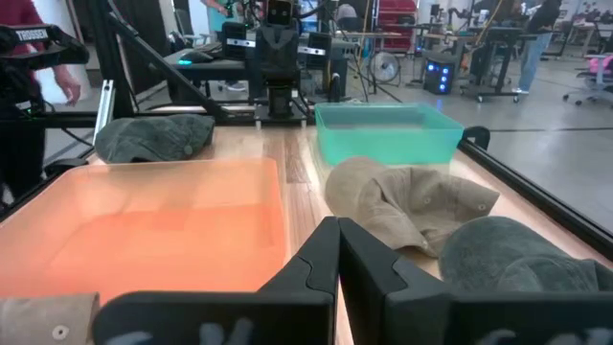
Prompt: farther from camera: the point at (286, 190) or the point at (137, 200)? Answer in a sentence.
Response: Comparing the point at (286, 190) with the point at (137, 200), the object at greater depth is the point at (286, 190).

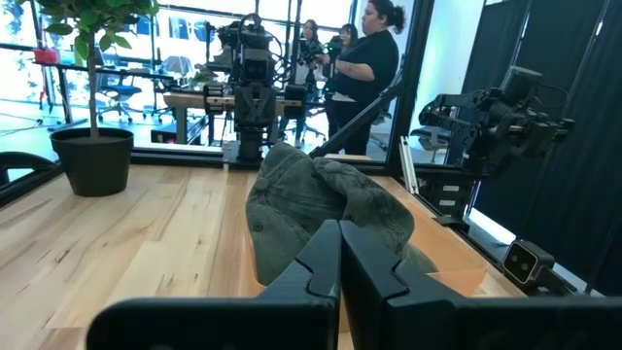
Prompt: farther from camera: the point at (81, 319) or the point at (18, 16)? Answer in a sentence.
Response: Comparing the point at (81, 319) with the point at (18, 16), the object at greater depth is the point at (18, 16).

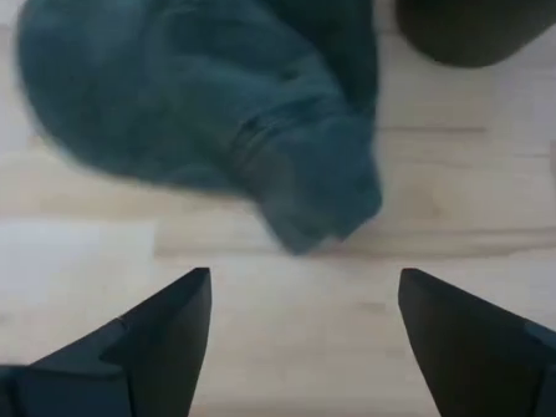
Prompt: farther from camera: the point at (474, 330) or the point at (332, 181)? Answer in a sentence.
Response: Comparing the point at (474, 330) with the point at (332, 181), the object at greater depth is the point at (332, 181).

